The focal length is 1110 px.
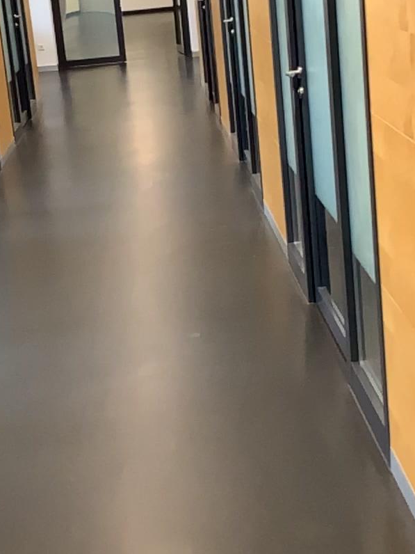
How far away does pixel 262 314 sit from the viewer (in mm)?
4746

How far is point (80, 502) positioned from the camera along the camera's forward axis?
3301mm

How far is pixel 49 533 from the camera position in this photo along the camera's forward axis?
3.15 metres

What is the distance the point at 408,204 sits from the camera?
2.67 meters

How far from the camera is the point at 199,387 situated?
4037 millimetres

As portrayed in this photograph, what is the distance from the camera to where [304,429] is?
366cm

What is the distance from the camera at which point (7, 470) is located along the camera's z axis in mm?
3529
